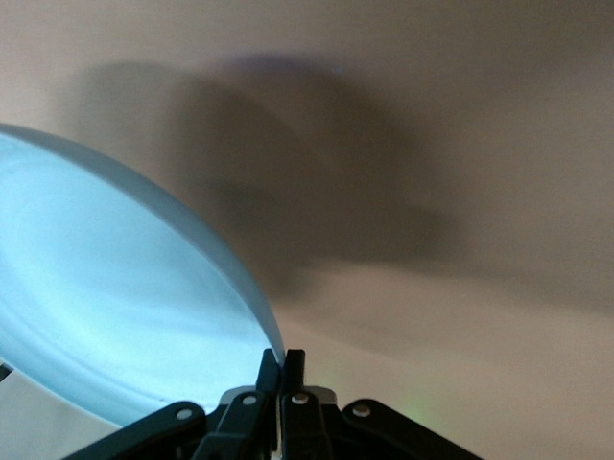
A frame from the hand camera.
does the surface at (216, 89) sit further than 75 mm away from the lens
Answer:
Yep.
From the viewpoint of this shot, is the blue plate seen at (106, 298) under 370 mm away?
Answer:
Yep.
Estimate the distance from the camera to the surface at (54, 97).
Answer:
215 mm.
Kindly provide the distance between the blue plate seen at (106, 298) and the surface at (149, 100).
Answer:
102 mm.
Which one's further back, the surface at (145, 426) or the surface at (103, 252)?
Answer:
The surface at (103, 252).
